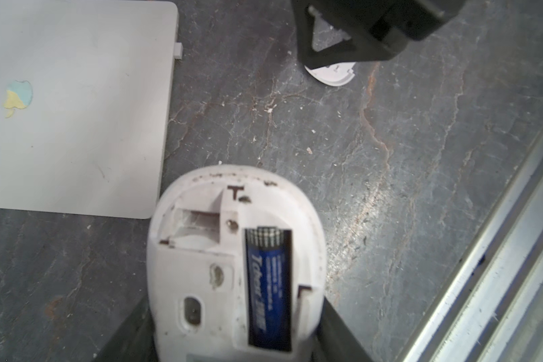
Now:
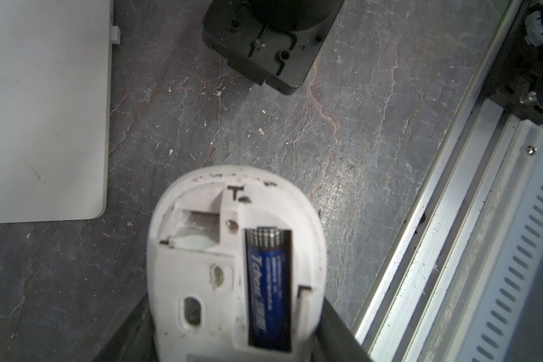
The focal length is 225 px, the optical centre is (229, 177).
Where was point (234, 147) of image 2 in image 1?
[281, 164]
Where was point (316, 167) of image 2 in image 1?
[365, 192]
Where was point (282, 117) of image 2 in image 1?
[332, 138]
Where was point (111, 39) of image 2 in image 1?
[174, 54]
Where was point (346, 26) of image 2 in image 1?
[407, 50]
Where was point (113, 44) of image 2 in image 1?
[175, 59]
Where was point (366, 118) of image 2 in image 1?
[423, 146]
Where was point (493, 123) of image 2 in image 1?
out of view
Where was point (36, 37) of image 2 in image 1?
[111, 50]
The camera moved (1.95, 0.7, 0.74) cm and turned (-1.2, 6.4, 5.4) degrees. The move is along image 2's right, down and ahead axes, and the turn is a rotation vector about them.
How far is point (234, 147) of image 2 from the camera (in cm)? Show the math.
In image 1: (281, 164)
Lens distortion: small
Without the rotation = (281, 164) rotated by (1.2, -6.4, -5.4) degrees = (254, 156)
Disparity in x = 254 - 234 = 20 px
Pixels from centre = 254 - 229 = 25 px
Depth = (focal length × move right - pixels from centre × move ahead) / disparity = (225 × 1.95 - 25 × 0.74) / 20 = (438.75 - 18.5) / 20 = 420.25 / 20 = 21.0 cm
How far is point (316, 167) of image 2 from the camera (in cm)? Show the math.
In image 1: (365, 192)
Lens distortion: small
Without the rotation = (365, 192) rotated by (1.2, -6.4, -5.4) degrees = (333, 176)
Disparity in x = 333 - 316 = 17 px
Pixels from centre = 333 - 229 = 104 px
Depth = (focal length × move right - pixels from centre × move ahead) / disparity = (225 × 1.95 - 104 × 0.74) / 17 = (438.75 - 76.96) / 17 = 361.79 / 17 = 21.3 cm
